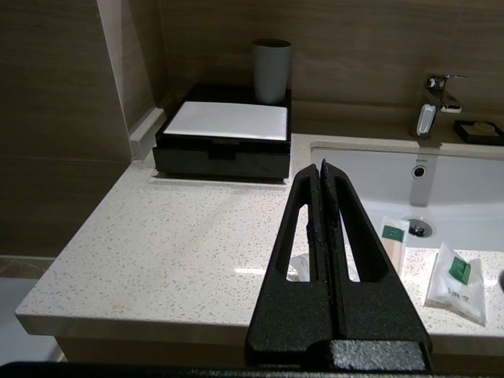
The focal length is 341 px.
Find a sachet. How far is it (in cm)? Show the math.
Location: (456, 284)
Edges: (431, 273), (484, 291)
Apparent span = √((484 - 431)² + (291 - 273)²) = 56 px
True span ≈ 6.3 cm
Depth = focal length · true span / apparent span = 341 · 6.3 / 56 = 38.4 cm
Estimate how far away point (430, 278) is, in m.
0.397
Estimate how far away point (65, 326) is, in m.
0.354
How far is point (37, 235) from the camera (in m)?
0.702
